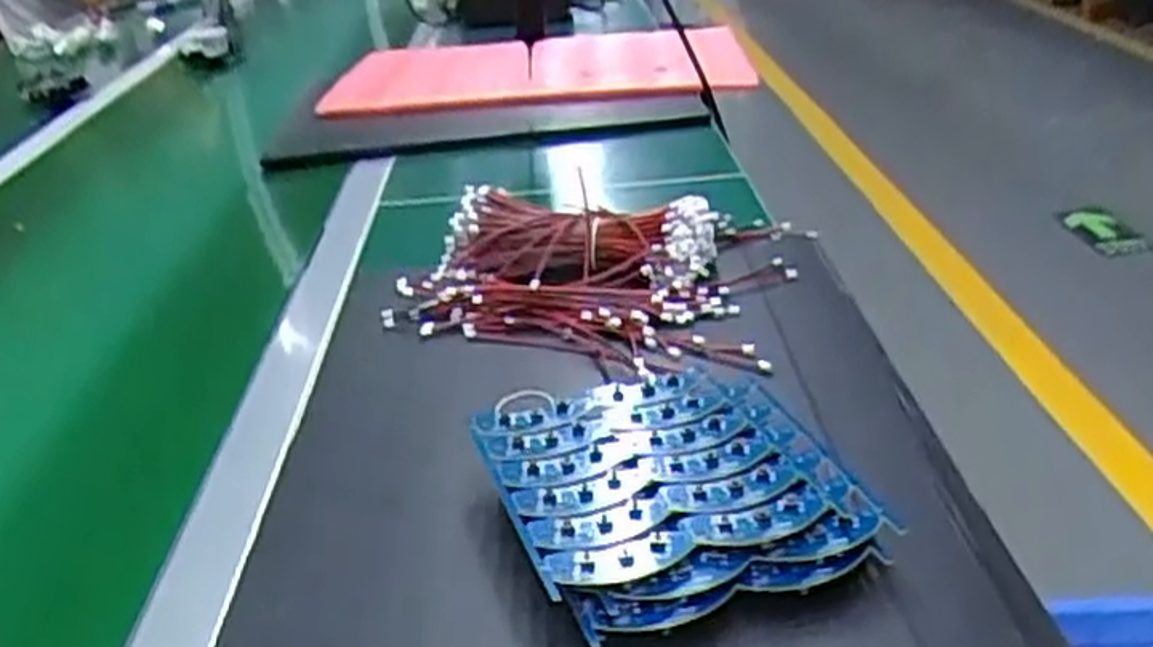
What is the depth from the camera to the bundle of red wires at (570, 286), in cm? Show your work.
Opposite edges: (396, 291), (772, 365)
True size parallel to the image plane ≈ 27.1 cm
Apparent size = √((772 - 396)² + (365 - 291)²) = 383 px
Focal length ≈ 1070 px
Distance from the camera = focal length × true size / apparent size = 1070 × 27.1 / 383 = 75.7 cm
